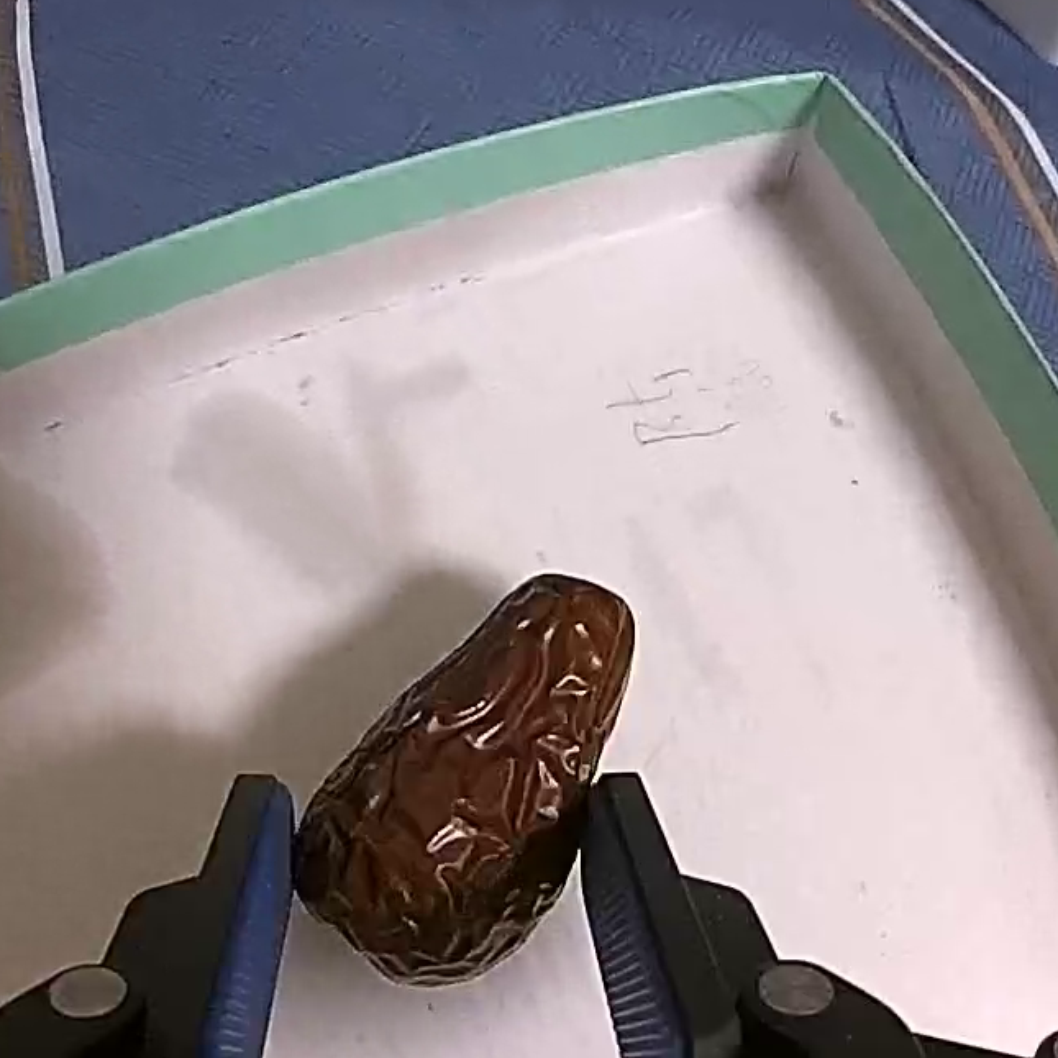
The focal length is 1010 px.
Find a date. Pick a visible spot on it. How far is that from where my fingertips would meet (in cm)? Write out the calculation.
Where the fingertips would meet: at (434, 821), depth ≈ 12.9 cm
Date: at (469, 784), depth ≈ 11.0 cm
Forward = object depth - fingertip depth = 11.0 - 12.9 = -1.9 cm
Right of the fingertips ≈ 0.4 cm
Down from the fingertips ≈ -1.0 cm
Total distance = sqrt(forward^2 + right^2 + down^2) = sqrt((-1.9)^2 + 0.4^2 + (-1.0)^2) = 2.2 cm
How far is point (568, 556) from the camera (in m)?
0.155
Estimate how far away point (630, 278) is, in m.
0.172
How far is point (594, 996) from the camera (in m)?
0.131
